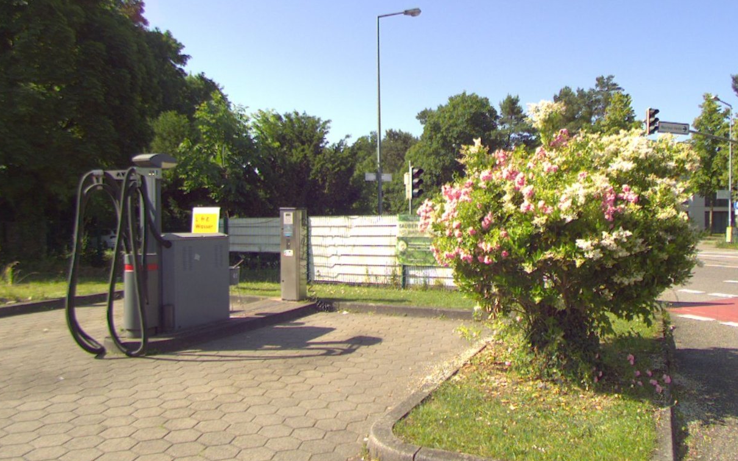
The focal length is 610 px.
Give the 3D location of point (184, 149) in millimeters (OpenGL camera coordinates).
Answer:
(-5779, 2459, -19311)

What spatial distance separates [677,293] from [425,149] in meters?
62.6

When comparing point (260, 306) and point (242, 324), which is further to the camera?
point (260, 306)

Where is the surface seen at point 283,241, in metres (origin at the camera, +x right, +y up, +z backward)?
(-1.33, -0.16, -9.64)

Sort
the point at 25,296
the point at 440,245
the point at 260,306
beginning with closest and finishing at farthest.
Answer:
1. the point at 440,245
2. the point at 260,306
3. the point at 25,296

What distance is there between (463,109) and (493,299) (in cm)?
6356

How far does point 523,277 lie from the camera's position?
16.0 feet

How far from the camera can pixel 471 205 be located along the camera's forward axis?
4.81 m

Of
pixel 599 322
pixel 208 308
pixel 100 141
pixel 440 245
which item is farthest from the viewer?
pixel 100 141

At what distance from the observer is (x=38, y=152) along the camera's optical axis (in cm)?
1421

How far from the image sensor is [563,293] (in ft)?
17.5

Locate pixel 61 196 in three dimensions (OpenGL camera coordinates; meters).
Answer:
(-17.08, 1.84, -34.60)

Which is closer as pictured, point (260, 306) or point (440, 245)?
point (440, 245)

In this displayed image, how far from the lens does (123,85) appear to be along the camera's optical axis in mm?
15338

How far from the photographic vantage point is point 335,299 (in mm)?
9689

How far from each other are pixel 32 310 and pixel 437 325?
6251 mm

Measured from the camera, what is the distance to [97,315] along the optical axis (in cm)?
909

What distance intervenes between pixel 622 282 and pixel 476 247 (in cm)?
123

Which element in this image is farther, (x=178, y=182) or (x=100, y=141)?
(x=178, y=182)

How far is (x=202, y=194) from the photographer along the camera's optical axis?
21.1 m

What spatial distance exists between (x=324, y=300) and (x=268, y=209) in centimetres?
981

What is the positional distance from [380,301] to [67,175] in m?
9.32

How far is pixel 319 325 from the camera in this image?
26.8ft
